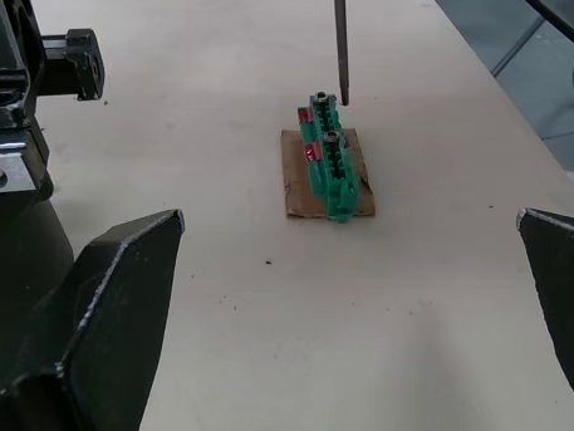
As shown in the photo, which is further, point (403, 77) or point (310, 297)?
point (403, 77)

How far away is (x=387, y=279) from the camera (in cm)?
14.0

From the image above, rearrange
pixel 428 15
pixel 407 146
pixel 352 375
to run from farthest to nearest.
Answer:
pixel 428 15 > pixel 407 146 > pixel 352 375

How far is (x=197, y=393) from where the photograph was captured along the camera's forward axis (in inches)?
4.65

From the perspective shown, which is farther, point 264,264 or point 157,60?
point 157,60

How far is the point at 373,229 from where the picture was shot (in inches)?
5.99

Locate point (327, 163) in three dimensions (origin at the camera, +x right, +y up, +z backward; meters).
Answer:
(0.012, 0.016, -0.150)

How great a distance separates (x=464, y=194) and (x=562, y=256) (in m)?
0.08

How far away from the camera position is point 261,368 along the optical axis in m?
0.12

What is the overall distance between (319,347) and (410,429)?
1.12 inches

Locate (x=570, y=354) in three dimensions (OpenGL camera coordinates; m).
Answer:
(0.048, -0.024, -0.081)

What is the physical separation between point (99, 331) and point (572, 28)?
1.07 m

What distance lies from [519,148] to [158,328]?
146 mm

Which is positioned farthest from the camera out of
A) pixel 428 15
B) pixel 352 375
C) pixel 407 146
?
pixel 428 15

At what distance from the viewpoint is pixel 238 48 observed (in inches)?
8.56

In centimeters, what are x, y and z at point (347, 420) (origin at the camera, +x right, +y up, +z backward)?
(1.4, -4.7, -11.4)

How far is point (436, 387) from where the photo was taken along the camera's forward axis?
0.389 ft

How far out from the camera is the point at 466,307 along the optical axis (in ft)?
0.44

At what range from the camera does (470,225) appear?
15.2 centimetres

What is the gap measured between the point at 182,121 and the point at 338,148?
64 mm

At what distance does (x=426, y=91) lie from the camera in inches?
7.89

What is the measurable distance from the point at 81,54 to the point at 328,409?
0.10m

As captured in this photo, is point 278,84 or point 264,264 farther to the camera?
point 278,84
